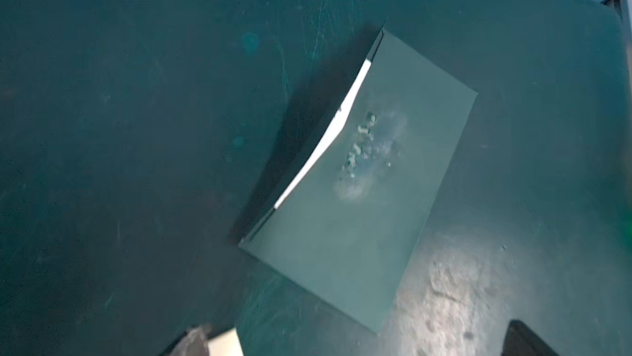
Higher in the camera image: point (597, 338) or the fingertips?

The fingertips.

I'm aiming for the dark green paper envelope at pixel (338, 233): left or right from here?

Left.

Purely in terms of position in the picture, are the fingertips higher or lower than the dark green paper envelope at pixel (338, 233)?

Lower.

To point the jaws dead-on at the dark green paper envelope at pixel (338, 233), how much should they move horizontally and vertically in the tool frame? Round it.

Left 1 cm; down 7 cm.

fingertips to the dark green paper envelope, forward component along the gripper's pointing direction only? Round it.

11 cm.

